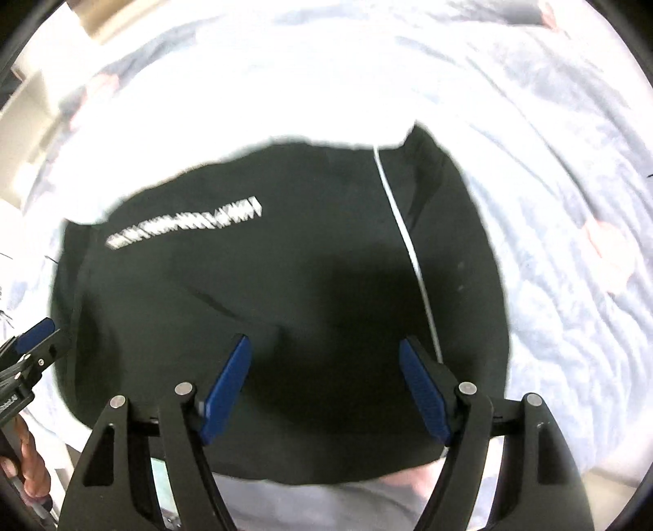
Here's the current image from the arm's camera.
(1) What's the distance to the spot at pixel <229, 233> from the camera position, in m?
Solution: 0.170 metres.
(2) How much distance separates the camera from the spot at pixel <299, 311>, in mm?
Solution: 163 millimetres.
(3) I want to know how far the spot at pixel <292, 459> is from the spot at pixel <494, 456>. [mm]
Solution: 194 millimetres.
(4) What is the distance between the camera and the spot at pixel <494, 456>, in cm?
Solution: 15.2 centimetres.
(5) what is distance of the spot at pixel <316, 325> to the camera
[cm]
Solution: 16.1 centimetres.
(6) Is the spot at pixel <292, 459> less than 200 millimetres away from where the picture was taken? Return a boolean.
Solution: True
